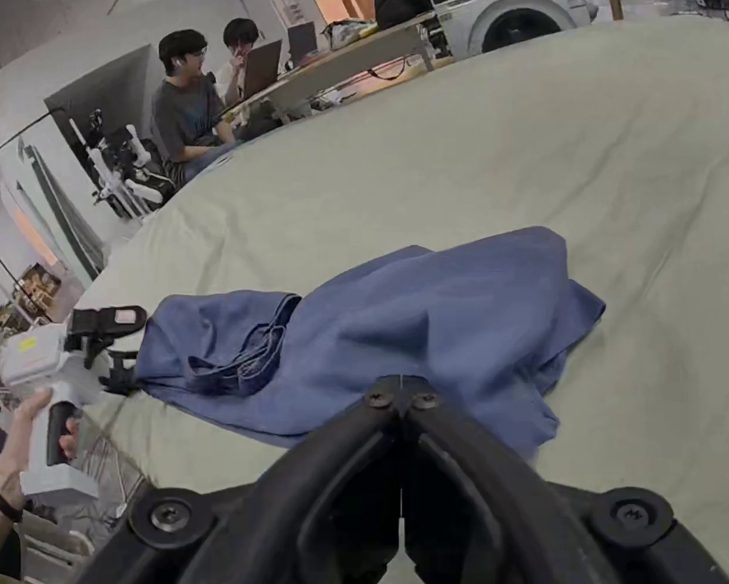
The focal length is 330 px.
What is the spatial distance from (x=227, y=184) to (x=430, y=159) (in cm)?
64.7

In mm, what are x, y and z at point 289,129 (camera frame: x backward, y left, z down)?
(-1073, 279, -564)

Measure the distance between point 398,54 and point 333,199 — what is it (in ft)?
3.494

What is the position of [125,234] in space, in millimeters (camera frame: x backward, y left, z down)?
(-3344, 2883, -547)

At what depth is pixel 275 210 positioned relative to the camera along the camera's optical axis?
51.3 centimetres

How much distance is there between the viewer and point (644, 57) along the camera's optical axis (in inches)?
13.25

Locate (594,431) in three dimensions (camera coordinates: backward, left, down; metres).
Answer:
(-0.132, -0.110, 0.075)

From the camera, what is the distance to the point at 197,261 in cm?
52.3

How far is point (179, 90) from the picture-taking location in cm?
141.6

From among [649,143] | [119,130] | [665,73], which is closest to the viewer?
[649,143]

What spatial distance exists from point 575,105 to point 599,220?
24.6 cm

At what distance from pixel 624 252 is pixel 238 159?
1.167 meters

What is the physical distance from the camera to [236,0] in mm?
4259

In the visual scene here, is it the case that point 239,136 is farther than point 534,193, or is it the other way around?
point 239,136

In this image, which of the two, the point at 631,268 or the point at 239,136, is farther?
the point at 239,136

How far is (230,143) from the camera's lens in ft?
4.900

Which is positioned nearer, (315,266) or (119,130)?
(315,266)

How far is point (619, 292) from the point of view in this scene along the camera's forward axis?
0.546 feet

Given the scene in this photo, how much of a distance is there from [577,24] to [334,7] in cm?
582.9

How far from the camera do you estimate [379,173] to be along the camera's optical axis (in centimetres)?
43.6

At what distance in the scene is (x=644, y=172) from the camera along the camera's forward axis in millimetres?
207

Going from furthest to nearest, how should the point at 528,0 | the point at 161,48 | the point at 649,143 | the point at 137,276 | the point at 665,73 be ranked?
1. the point at 161,48
2. the point at 528,0
3. the point at 137,276
4. the point at 665,73
5. the point at 649,143

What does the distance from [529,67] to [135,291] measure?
0.927 metres
